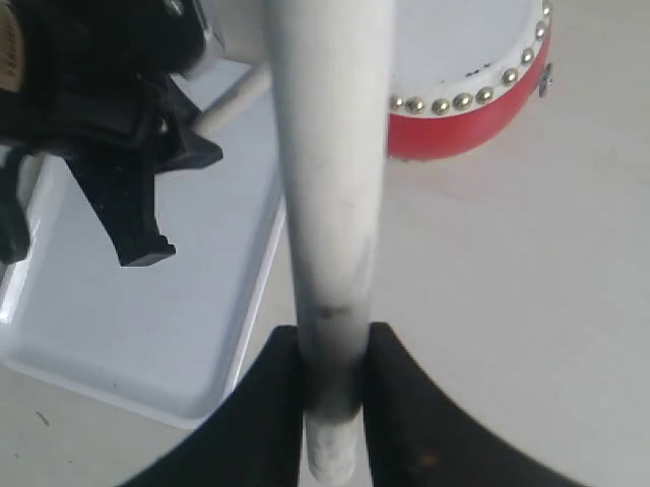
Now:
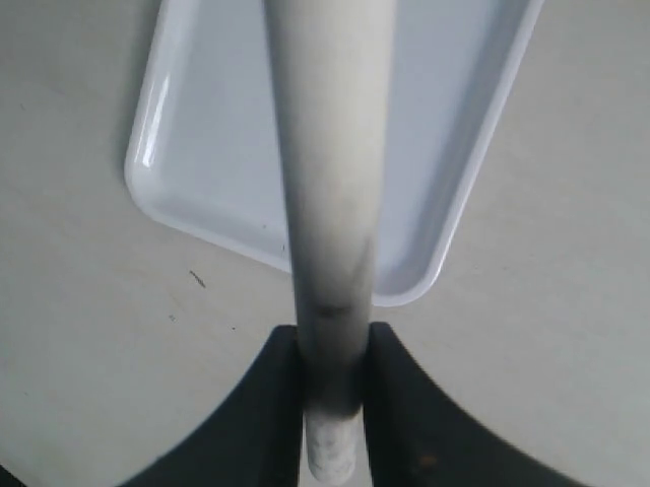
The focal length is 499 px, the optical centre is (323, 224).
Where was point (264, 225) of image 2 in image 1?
[101, 368]
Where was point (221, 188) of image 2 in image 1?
[68, 338]
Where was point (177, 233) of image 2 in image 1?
[27, 379]
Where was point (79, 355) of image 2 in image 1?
out of view
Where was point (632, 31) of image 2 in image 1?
hidden
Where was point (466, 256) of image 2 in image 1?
hidden
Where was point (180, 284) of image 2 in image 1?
[27, 424]
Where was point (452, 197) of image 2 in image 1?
[242, 337]
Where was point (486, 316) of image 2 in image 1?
hidden
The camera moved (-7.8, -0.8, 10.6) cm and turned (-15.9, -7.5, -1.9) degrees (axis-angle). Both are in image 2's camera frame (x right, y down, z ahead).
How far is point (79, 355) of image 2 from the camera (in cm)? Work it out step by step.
Match in image 1: out of view, so can't triangulate
Depth ≈ 34.6 cm
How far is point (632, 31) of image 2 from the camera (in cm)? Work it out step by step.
Match in image 1: hidden, so can't triangulate
Depth ≈ 23.7 cm
